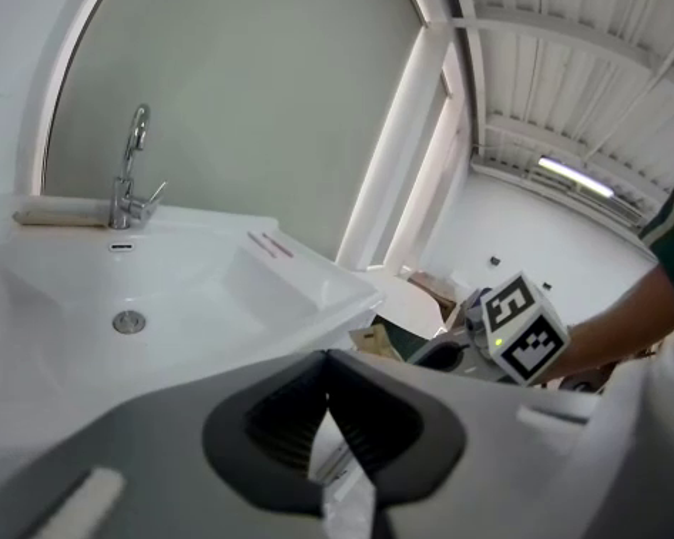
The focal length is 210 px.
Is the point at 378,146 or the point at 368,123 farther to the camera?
the point at 378,146

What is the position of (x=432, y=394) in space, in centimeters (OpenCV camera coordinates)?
(3.3, 4.3, 6.7)

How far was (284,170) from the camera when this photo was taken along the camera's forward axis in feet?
2.698

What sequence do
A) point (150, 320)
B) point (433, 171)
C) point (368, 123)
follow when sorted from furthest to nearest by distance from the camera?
point (433, 171) > point (368, 123) > point (150, 320)

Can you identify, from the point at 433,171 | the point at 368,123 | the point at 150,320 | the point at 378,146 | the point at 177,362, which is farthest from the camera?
the point at 433,171

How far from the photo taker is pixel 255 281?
503 mm

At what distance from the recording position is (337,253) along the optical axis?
4.853 ft

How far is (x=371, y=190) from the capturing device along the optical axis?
1357 millimetres

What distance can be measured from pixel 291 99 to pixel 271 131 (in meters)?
0.160

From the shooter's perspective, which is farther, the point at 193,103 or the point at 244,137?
the point at 244,137

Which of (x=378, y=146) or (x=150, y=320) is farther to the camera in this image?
(x=378, y=146)

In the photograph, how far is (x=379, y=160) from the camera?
1.304 meters

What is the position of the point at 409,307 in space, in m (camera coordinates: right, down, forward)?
(0.440, 0.232, 1.277)

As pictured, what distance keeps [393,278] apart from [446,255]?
2423mm

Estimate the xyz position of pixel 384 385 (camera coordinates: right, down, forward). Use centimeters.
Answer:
(1.8, 4.3, 7.5)

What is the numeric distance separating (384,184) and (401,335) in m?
0.993

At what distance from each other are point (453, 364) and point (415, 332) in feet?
1.606

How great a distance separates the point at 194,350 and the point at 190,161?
0.549 m

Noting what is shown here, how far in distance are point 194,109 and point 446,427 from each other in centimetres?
78.6

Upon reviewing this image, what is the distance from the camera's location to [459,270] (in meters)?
3.588

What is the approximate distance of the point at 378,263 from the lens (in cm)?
219.2

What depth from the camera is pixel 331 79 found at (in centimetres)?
74.7

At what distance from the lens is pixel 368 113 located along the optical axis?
104.8 centimetres
